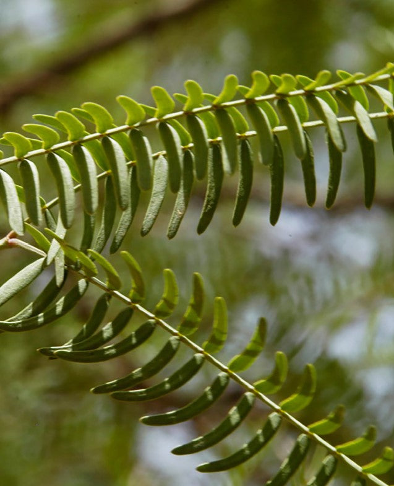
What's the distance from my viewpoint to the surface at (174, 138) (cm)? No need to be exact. Looks like 17 cm.
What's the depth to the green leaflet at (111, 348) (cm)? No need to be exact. Around 16 cm.
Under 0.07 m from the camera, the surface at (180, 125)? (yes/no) no
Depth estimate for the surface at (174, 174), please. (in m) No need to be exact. Roughly 0.16 m.
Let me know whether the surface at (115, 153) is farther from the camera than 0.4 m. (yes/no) no
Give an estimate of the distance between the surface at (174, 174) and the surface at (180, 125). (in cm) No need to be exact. Looks like 1 cm.
